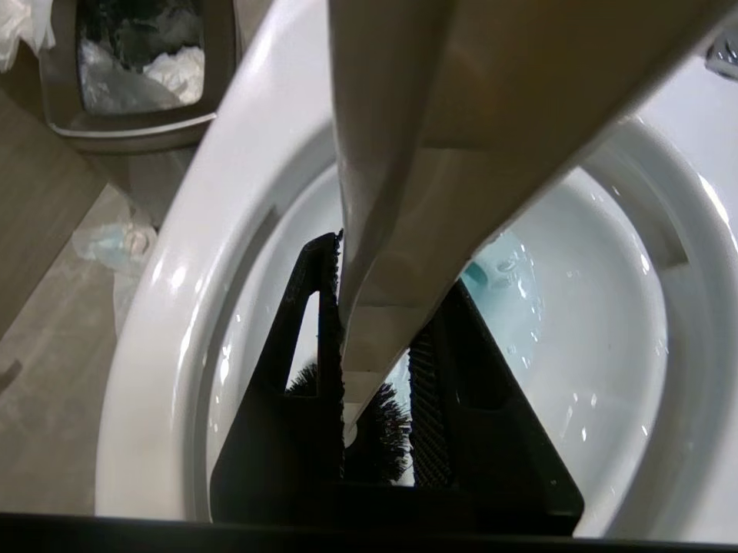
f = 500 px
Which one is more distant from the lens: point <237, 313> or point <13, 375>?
point <13, 375>
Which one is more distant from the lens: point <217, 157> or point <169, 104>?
point <169, 104>
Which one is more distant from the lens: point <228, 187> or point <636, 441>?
point <636, 441>
